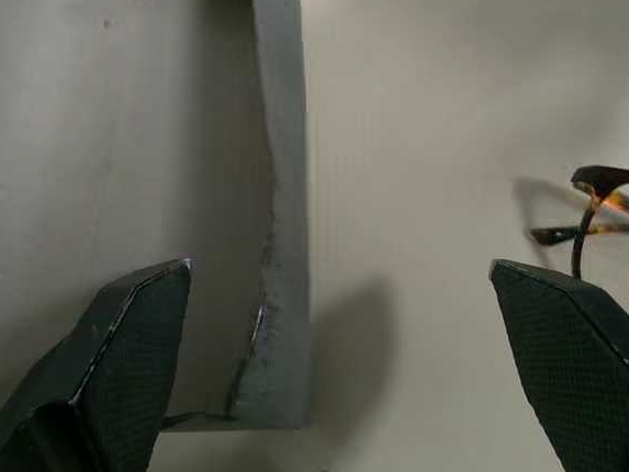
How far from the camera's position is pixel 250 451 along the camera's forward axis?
0.315 ft

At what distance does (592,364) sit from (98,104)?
0.472 feet

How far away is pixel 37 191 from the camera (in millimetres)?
119

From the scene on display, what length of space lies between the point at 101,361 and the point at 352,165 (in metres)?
0.098

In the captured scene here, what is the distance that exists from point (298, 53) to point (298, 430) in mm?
102

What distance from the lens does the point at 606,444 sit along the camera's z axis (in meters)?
0.065

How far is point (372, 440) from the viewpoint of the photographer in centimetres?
10.6

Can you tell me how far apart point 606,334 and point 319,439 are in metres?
0.066

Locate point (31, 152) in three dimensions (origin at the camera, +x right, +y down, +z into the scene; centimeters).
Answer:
(-8.3, -2.5, 12.4)

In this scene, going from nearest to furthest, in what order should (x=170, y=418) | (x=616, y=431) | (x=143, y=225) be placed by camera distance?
(x=616, y=431) < (x=170, y=418) < (x=143, y=225)

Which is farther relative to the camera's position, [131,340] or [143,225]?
[143,225]

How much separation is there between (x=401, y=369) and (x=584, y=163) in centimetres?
10.0

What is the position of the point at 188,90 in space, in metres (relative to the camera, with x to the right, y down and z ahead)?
(-0.041, -0.048, 0.141)

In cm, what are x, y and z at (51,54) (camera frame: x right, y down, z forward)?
(-8.7, -6.0, 14.0)

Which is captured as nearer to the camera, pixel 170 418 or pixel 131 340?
pixel 131 340

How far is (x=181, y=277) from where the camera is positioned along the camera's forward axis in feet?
0.304

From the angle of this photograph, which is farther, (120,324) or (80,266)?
(80,266)

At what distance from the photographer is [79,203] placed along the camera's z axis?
11.9 cm

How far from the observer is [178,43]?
149mm

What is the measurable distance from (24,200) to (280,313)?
0.255ft

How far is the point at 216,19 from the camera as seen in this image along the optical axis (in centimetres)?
15.4

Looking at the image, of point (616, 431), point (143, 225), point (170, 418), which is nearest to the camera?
point (616, 431)

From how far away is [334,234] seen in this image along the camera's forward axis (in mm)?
128
